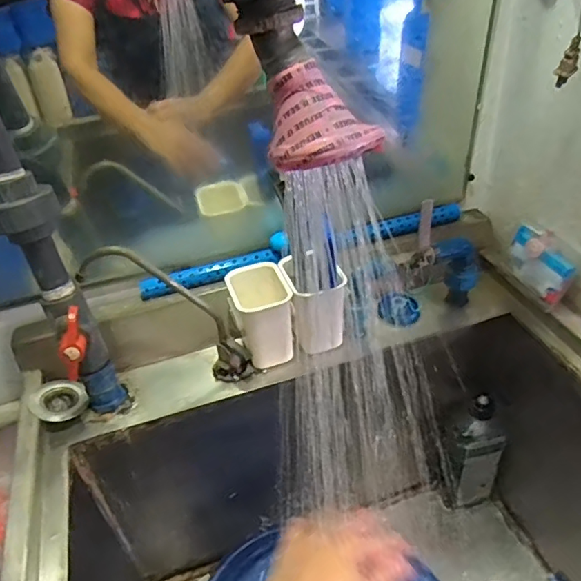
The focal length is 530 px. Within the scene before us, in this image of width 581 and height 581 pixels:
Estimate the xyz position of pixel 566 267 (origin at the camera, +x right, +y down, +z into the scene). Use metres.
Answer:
(0.352, -0.030, 0.677)

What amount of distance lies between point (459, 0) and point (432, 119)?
0.649ft

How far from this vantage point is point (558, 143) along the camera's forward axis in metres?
0.667

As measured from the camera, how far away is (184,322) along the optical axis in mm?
697

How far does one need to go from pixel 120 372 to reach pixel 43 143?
0.305m

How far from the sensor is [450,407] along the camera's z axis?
875 mm

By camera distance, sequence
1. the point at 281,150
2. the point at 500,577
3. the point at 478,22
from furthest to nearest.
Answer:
the point at 500,577 > the point at 478,22 > the point at 281,150

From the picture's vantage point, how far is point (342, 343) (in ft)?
2.344

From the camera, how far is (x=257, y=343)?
68.0 centimetres

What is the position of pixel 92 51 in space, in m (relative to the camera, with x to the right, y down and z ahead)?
(-0.418, -0.506, 1.122)

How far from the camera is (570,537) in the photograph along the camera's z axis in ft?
2.761

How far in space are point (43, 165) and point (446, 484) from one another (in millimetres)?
783

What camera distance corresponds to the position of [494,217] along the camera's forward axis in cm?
81.1

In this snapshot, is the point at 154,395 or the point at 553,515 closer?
the point at 154,395

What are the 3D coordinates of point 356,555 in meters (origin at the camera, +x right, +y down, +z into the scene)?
(0.054, 0.216, 0.431)

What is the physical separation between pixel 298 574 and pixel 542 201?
0.572 meters

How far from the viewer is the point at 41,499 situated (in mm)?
570

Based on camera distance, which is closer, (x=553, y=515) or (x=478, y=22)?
(x=478, y=22)

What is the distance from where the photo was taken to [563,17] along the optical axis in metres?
0.608

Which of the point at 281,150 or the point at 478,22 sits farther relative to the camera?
the point at 478,22

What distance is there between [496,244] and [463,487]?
0.410 meters

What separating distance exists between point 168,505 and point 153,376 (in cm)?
27.8

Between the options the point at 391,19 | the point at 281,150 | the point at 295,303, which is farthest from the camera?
the point at 391,19
